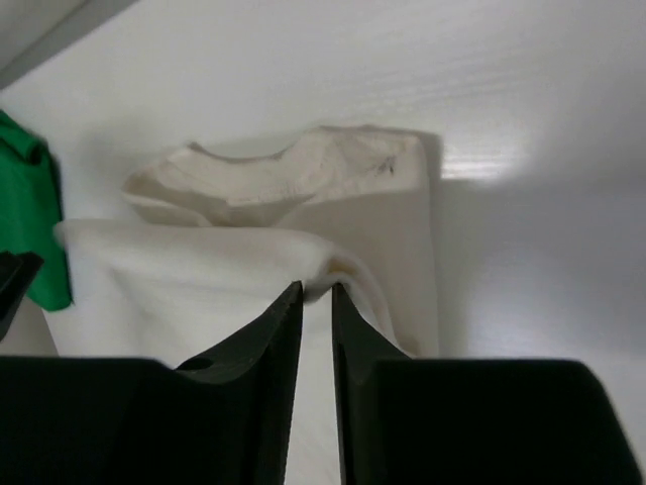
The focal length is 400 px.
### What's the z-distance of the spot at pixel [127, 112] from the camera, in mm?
330 millimetres

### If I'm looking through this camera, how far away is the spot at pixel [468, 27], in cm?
16.1 centimetres

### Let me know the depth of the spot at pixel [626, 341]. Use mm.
160 millimetres

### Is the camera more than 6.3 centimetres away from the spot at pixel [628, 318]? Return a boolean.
true

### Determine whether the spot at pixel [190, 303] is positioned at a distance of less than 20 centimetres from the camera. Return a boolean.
false

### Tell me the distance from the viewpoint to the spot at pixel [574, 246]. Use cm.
16.2 centimetres

